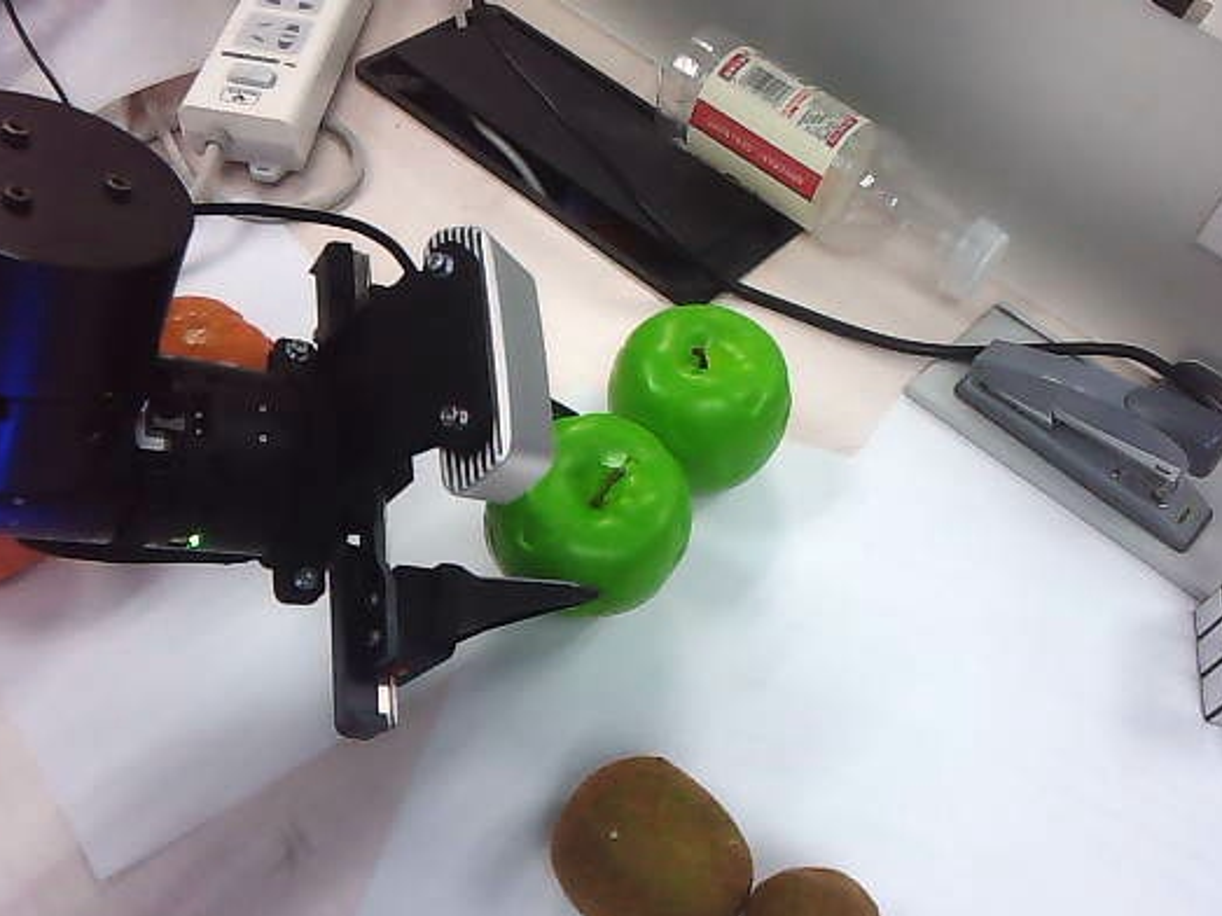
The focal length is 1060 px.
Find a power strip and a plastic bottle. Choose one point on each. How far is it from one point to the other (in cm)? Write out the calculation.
Power strip: pixel (255, 103), depth ≈ 53.7 cm
Plastic bottle: pixel (783, 139), depth ≈ 55.9 cm
Offset in the image plane ≈ 26.8 cm
Depth offset = 55.9 - 53.7 = 2.2 cm
Total distance = sqrt(offset in the image plane^2 + depth offset^2) = sqrt(26.8^2 + 2.2^2) = 26.9 cm
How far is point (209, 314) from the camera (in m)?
0.429
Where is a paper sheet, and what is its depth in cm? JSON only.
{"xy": [924, 683], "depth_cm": 45.9}
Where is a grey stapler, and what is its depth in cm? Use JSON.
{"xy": [1132, 442], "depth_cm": 49.8}
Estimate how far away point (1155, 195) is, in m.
0.508
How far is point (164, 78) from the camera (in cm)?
55.7
